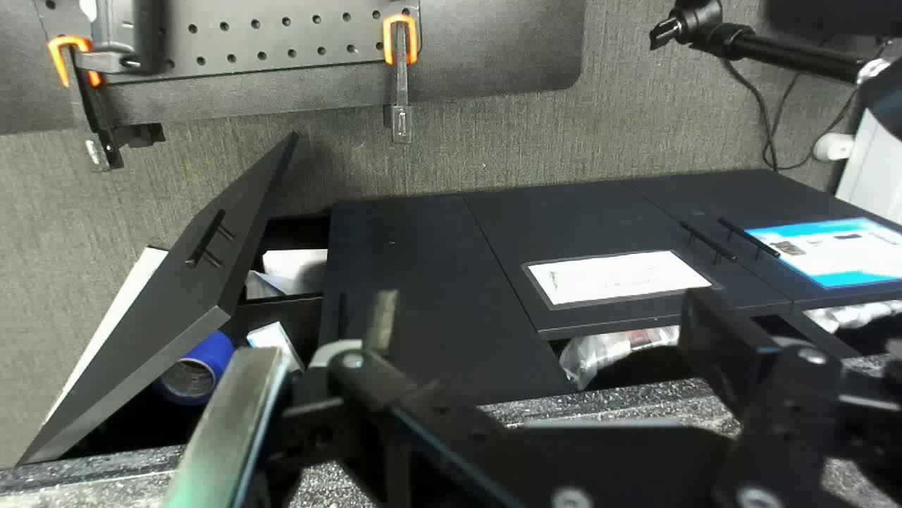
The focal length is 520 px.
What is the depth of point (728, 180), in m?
1.295
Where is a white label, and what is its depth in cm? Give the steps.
Location: (640, 274)
Opposite edges: (540, 285), (690, 268)
Apparent span = √((690 − 540)² + (285 − 268)²) = 151 px
Actual span ≈ 27.2 cm
Distance = focal length × actual span / apparent span = 520 × 27.2 / 151 = 93.7 cm
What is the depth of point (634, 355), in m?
0.783
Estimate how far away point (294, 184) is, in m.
1.254
